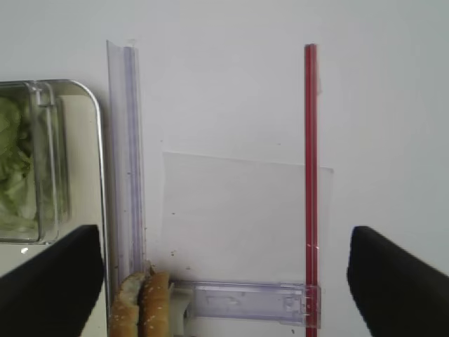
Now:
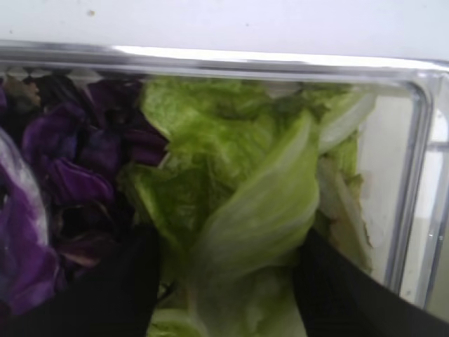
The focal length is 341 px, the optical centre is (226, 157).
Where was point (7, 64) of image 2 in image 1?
out of view
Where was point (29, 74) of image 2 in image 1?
out of view
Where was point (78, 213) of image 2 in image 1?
out of view
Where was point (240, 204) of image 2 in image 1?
out of view
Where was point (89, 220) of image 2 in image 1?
out of view
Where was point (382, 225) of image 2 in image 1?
[85, 156]
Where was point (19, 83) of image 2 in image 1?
out of view
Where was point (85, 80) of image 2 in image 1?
out of view
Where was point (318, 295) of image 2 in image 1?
on the gripper
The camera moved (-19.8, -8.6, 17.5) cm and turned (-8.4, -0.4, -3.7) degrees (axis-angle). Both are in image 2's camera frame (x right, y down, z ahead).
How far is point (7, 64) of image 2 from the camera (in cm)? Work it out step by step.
Same point in image 1: out of view, so can't triangulate
Estimated depth: about 12.3 cm
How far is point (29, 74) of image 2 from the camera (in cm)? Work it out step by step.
Same point in image 1: out of view, so can't triangulate
Estimated depth: about 13.4 cm
